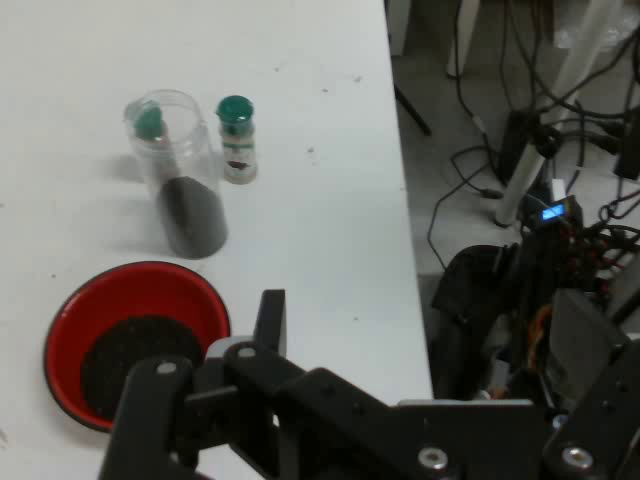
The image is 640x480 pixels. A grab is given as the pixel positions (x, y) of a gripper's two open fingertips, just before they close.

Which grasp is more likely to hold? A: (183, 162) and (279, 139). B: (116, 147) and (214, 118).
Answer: B

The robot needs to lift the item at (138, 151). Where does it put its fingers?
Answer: [[121, 154], [219, 131]]

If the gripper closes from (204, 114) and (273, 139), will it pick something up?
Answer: Yes

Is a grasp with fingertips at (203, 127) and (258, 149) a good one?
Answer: Yes

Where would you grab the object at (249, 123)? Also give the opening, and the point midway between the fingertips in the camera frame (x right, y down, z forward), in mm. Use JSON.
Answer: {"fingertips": [[209, 132], [265, 125]], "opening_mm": 58, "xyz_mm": [-86, -115, 628]}

